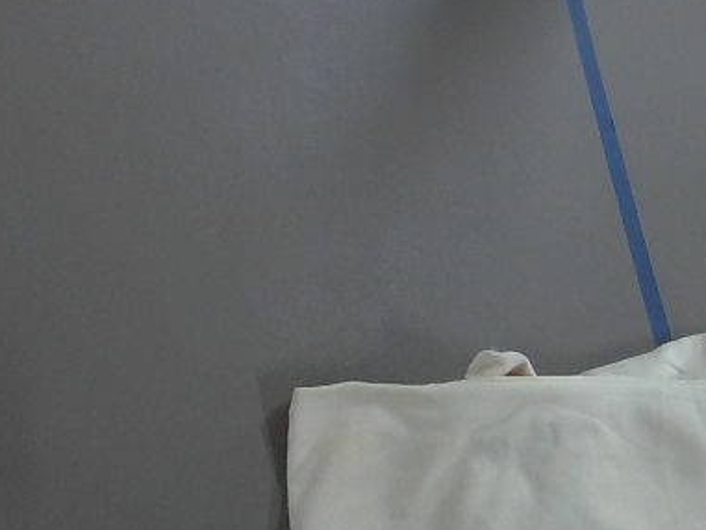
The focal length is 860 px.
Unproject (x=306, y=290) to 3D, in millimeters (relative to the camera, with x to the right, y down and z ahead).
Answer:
(-18, 10, 335)

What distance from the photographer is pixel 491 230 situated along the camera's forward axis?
38.1 cm

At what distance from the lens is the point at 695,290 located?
41.4 cm

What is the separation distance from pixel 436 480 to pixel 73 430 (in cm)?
13.3

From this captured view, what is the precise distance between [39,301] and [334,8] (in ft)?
0.640

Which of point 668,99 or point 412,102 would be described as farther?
point 668,99

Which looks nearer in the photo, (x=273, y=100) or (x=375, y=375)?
(x=375, y=375)

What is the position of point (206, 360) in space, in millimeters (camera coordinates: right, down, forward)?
(-53, 34, 308)

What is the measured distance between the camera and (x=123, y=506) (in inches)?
10.91

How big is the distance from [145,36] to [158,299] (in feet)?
0.383

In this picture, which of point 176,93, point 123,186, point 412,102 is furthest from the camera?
point 412,102

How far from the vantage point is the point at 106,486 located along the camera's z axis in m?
0.277

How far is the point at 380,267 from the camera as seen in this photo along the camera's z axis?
1.154ft

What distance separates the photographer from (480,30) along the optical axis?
0.428 metres

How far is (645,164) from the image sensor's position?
435 mm

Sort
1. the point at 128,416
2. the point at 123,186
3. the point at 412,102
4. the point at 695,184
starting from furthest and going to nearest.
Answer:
the point at 695,184
the point at 412,102
the point at 123,186
the point at 128,416

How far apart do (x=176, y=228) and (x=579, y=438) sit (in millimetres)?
179

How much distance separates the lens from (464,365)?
35.0cm

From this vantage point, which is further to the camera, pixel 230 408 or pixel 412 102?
pixel 412 102

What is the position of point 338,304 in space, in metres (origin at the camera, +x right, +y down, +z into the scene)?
(-0.006, 0.016, 0.338)

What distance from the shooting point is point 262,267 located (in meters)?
0.331

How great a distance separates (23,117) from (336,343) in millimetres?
146

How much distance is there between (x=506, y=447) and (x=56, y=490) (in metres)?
0.167
